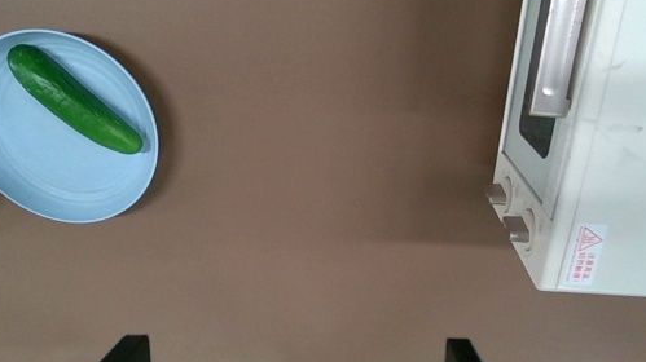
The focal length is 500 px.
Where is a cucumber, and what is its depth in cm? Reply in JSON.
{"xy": [35, 69], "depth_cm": 51.7}
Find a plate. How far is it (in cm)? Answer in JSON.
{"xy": [35, 159], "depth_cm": 58.7}
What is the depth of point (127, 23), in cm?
53.3
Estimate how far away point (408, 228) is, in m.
0.62
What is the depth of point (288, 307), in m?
0.67
